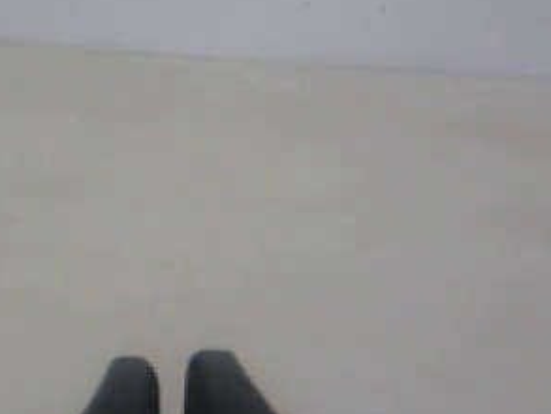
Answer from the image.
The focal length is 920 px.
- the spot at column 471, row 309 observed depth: 45.6 cm.
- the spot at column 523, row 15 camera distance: 67.7 cm.
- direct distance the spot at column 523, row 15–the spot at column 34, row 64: 34.4 cm.
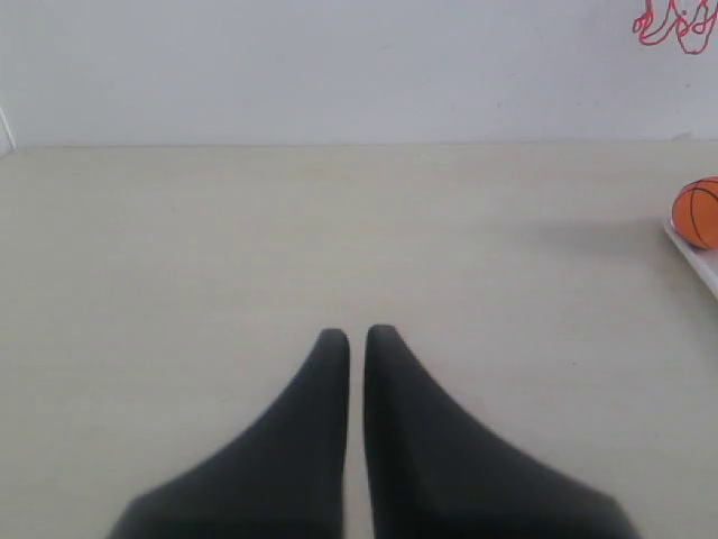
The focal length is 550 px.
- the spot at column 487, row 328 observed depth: 39.5 cm.
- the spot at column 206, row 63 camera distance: 62.8 cm.
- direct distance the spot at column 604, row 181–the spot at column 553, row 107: 11.5 cm.
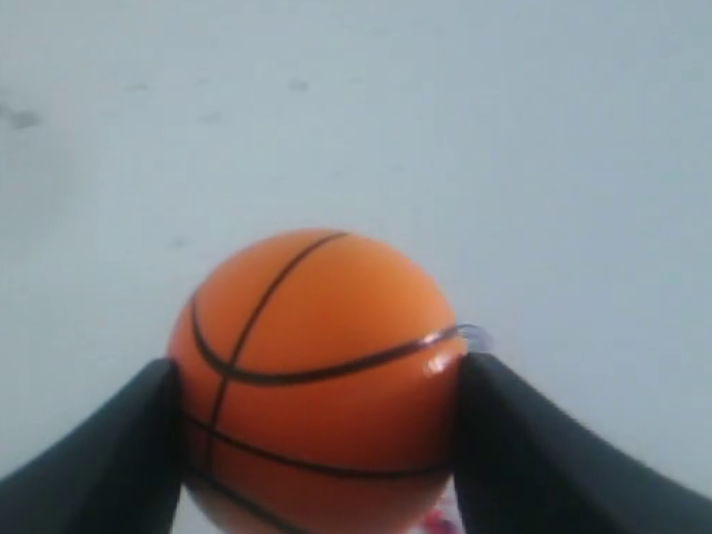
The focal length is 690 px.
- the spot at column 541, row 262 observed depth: 33.4 cm.
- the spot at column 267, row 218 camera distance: 27.0 cm.
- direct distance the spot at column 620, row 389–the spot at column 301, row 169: 24.1 cm.
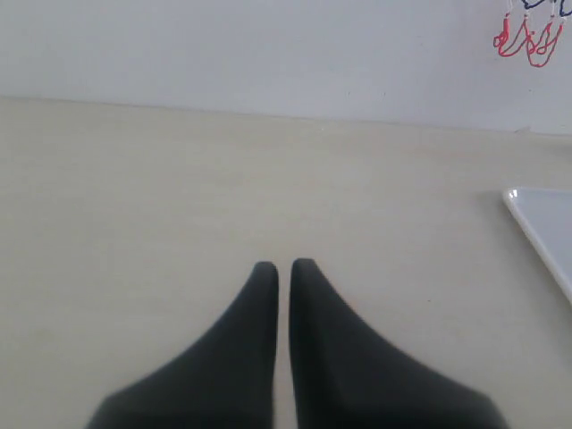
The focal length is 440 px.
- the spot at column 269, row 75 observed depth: 64.2 cm.
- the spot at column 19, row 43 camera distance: 63.0 cm.
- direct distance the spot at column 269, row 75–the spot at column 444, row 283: 39.3 cm.
